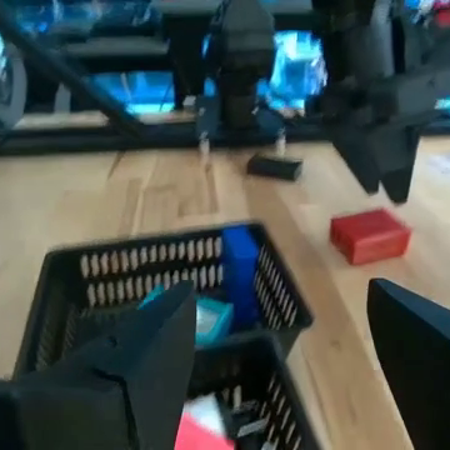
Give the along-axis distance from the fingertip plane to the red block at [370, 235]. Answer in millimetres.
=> 222 millimetres
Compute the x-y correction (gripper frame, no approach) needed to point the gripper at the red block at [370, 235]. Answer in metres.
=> 0.089 metres to the right / 0.073 metres down
